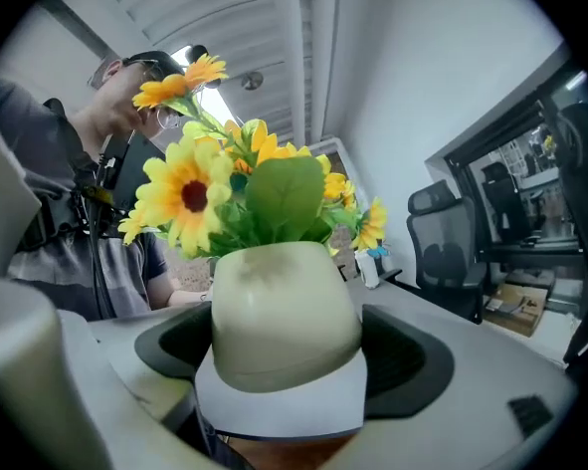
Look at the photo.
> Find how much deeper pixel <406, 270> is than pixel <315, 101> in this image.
Pixel <406, 270> sits 0.39 m further back.
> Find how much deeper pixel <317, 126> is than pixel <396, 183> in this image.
Pixel <317, 126> sits 0.25 m further back.
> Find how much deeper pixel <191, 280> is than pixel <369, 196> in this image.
Pixel <191, 280> sits 0.33 m further back.
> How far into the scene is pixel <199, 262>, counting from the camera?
Somewhere near 2.39 m.
